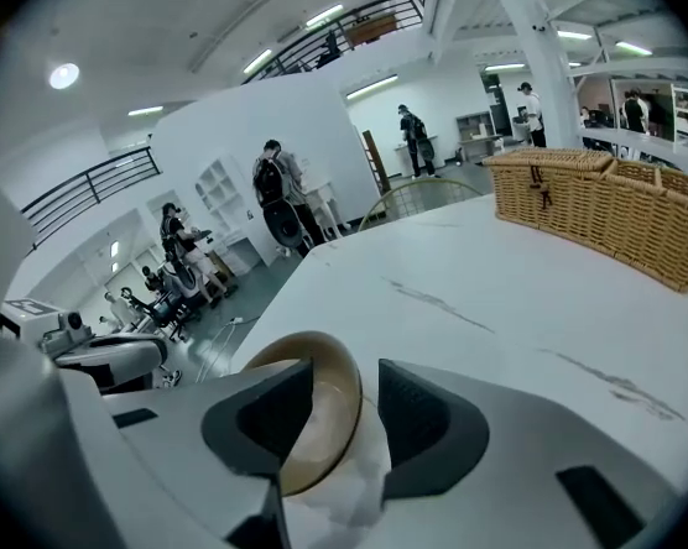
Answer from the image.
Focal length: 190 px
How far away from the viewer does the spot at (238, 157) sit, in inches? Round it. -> 92 inches, roughly.
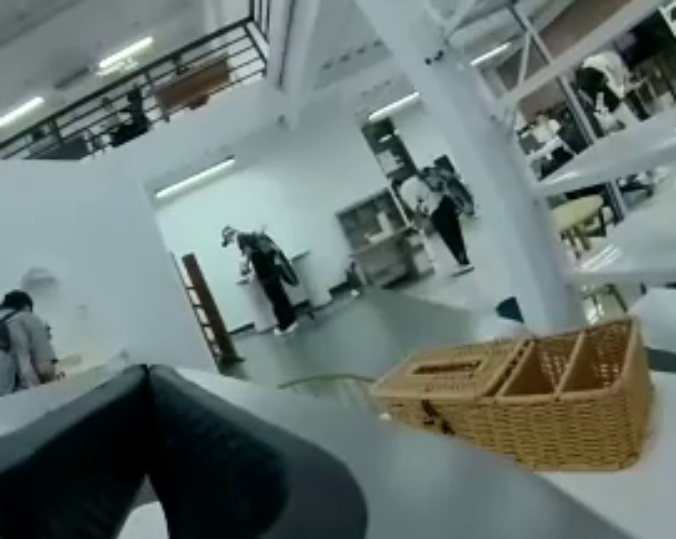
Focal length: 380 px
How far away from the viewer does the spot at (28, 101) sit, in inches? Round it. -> 204 inches, roughly.
